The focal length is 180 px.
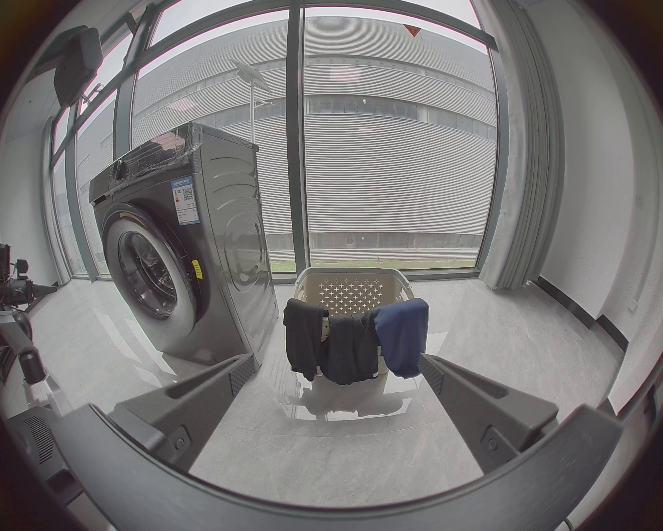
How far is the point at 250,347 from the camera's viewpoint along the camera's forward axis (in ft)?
1.896

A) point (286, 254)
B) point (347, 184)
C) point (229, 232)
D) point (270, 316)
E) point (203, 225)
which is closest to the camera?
point (203, 225)

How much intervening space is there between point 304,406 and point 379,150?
1321mm

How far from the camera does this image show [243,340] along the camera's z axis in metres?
0.532

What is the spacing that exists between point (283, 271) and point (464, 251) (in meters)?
1.448

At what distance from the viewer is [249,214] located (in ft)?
1.959

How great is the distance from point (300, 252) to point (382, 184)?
664mm

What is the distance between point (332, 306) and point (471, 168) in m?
1.342

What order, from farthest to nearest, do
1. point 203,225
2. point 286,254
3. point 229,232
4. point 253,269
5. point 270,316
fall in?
1. point 286,254
2. point 270,316
3. point 253,269
4. point 229,232
5. point 203,225

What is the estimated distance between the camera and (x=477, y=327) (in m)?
0.787

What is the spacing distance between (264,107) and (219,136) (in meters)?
0.715

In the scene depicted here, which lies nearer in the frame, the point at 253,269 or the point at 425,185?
the point at 253,269

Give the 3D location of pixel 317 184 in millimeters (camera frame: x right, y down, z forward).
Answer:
(-90, -499, 1047)

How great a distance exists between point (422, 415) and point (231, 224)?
0.864 metres

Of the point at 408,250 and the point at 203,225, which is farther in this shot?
the point at 408,250

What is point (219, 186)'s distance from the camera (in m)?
0.403

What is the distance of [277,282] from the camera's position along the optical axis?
4.074ft

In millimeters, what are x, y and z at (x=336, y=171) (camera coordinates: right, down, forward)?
(28, -570, 1016)

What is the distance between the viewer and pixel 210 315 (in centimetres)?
47.4

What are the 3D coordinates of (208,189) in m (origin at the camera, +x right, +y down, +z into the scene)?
(-0.295, -0.181, 0.359)

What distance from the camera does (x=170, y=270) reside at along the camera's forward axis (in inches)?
14.57

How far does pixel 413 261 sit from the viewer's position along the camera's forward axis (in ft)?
4.248

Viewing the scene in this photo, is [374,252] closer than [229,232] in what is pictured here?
No
